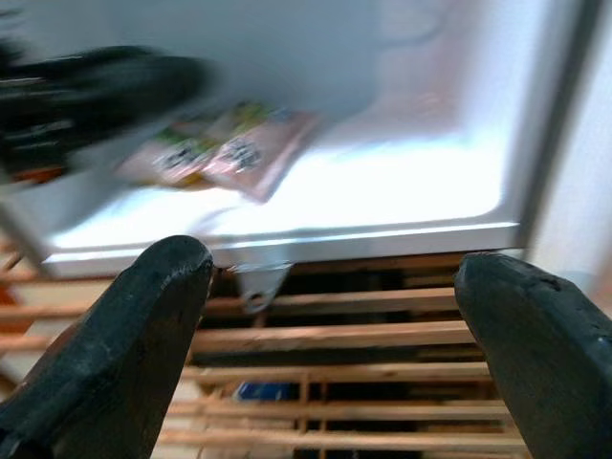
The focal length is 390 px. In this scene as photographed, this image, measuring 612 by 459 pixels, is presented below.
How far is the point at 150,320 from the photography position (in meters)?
0.07

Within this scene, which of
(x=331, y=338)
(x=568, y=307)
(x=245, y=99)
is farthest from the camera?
(x=245, y=99)

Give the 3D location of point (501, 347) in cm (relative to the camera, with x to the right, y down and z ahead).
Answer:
(4.3, 2.6, 8.3)

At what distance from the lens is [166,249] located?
0.279ft

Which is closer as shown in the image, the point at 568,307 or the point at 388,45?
the point at 568,307

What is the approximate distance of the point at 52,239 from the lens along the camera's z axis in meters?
0.31

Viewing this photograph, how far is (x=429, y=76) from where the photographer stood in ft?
1.26

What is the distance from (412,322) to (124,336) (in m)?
0.24

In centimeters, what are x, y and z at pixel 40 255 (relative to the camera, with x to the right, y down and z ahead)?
(-21.7, 2.4, 31.6)

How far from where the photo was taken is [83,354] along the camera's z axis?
5.7 centimetres

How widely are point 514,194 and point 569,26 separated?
4.10 inches

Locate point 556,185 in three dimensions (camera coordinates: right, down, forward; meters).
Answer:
(0.143, -0.023, 0.218)

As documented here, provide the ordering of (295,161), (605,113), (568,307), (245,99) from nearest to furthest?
(568,307) < (605,113) < (295,161) < (245,99)

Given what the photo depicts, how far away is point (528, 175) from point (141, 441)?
0.828ft

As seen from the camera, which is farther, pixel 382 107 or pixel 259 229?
pixel 382 107

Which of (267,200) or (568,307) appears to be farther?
(267,200)

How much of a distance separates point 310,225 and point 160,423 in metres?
0.21

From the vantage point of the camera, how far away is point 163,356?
7.3cm

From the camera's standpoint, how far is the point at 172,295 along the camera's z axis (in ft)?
0.25

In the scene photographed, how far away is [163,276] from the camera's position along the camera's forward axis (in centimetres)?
7.5

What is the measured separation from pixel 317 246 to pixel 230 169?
0.09m

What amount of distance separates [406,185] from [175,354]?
25.5 centimetres

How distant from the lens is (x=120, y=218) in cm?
32.6
